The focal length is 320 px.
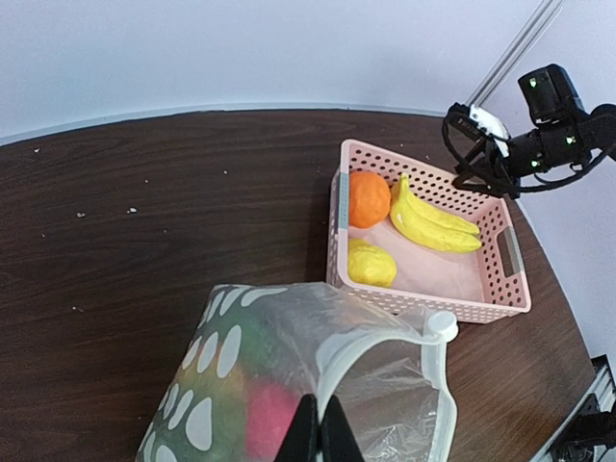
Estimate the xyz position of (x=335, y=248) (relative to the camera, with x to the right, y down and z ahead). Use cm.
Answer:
(2.0, 0.9, 34.1)

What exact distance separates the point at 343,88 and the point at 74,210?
0.50 meters

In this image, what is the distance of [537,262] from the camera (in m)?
0.56

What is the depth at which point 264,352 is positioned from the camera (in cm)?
13.5

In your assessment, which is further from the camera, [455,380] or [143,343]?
[455,380]

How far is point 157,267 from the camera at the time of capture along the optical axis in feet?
1.12

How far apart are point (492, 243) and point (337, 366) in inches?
18.54

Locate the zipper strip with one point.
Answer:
(385, 337)

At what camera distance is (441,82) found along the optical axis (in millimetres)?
638

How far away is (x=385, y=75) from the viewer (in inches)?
22.70

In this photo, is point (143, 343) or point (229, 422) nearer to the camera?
point (229, 422)

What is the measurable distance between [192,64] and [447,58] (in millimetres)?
505

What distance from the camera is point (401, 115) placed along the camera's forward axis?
2.123ft

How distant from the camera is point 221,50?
42.2cm

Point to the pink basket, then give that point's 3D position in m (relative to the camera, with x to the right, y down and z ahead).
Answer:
[508, 289], at (0.284, 0.072, 0.417)

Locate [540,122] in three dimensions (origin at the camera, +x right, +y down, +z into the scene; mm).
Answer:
(290, -152, 331)

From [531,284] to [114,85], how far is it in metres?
0.81

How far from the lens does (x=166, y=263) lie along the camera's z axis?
349mm

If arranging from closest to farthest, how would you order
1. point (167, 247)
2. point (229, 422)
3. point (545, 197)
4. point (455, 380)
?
point (229, 422), point (167, 247), point (455, 380), point (545, 197)
